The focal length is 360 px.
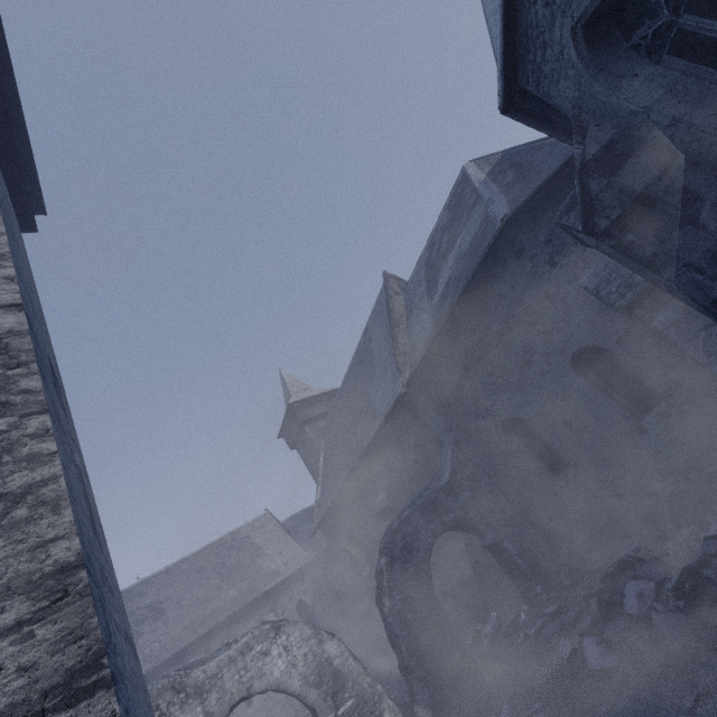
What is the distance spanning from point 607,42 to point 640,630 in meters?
8.02

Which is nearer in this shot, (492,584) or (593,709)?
(593,709)

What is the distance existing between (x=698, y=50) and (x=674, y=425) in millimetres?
6499

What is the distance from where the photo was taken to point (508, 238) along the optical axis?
9.16m

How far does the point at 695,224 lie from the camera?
4.56 metres

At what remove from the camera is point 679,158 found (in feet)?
15.4

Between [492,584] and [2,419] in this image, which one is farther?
[492,584]

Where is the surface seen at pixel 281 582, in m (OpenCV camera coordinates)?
(-5.56, 16.18, 25.95)

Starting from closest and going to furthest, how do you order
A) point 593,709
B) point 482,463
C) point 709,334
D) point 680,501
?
point 593,709 → point 709,334 → point 680,501 → point 482,463

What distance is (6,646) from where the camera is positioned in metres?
1.77

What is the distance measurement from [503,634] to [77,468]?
1036 centimetres

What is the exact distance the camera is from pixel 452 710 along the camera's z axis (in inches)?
312

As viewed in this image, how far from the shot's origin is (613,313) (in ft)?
25.6

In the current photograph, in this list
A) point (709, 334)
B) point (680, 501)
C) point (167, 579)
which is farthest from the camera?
point (167, 579)

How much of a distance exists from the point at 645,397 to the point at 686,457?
137 centimetres

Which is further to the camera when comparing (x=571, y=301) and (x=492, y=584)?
(x=492, y=584)

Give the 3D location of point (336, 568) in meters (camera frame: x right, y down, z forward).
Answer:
(-1.22, 11.73, 20.02)

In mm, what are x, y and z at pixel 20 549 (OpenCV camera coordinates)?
(-1916, 1083, 2033)

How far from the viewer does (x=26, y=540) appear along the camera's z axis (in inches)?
81.4

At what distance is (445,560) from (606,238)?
12.1 meters

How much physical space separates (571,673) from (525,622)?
3.65m

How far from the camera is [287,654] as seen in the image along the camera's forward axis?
8.71 meters

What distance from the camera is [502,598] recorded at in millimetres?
11602
